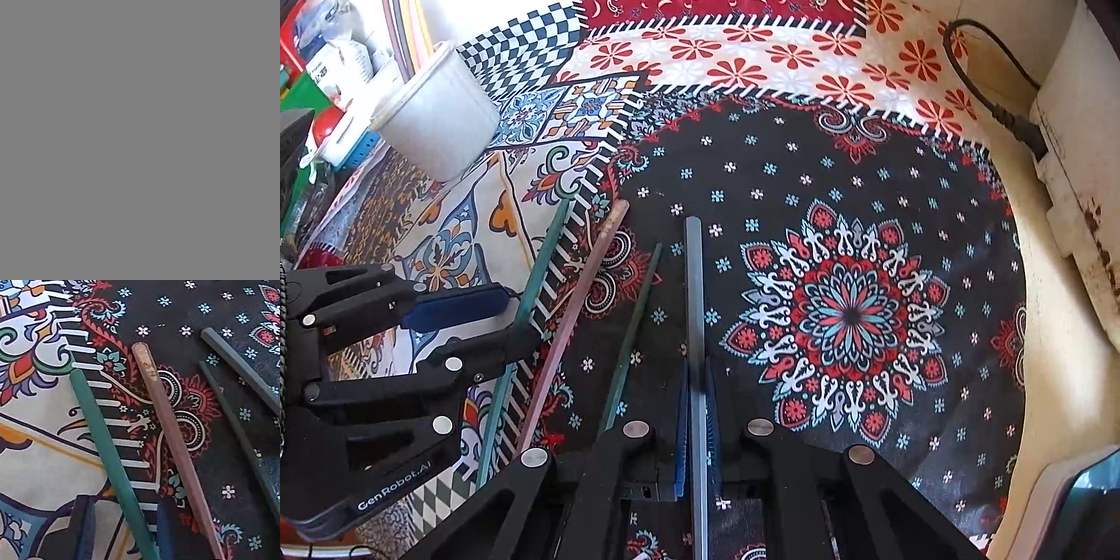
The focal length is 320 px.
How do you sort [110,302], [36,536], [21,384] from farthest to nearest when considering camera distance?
[110,302]
[21,384]
[36,536]

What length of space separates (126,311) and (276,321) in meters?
0.089

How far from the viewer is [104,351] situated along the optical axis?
0.501ft

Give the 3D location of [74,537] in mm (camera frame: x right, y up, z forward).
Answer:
(-20, -36, 90)

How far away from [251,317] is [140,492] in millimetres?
117

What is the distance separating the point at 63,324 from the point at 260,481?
0.403 feet

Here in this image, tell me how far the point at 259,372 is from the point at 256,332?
2.5 centimetres

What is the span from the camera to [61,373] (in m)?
0.146

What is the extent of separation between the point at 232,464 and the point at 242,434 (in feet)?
0.047

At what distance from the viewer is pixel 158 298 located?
0.550ft

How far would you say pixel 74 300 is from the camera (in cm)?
16.3

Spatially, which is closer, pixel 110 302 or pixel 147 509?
pixel 147 509

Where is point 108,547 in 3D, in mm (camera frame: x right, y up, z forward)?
(-12, -52, 121)

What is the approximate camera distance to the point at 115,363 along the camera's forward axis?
151 mm

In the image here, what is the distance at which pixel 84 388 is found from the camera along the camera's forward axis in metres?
0.143

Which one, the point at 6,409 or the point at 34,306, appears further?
the point at 34,306

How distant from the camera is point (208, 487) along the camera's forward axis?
0.134m

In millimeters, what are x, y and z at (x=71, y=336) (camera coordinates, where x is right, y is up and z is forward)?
(-34, 42, 153)

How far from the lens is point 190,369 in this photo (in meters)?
0.154

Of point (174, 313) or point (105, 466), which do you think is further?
point (174, 313)

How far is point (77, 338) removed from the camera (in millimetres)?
153

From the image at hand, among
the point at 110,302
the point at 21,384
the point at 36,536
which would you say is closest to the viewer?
the point at 36,536

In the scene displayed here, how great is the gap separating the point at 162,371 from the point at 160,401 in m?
0.020
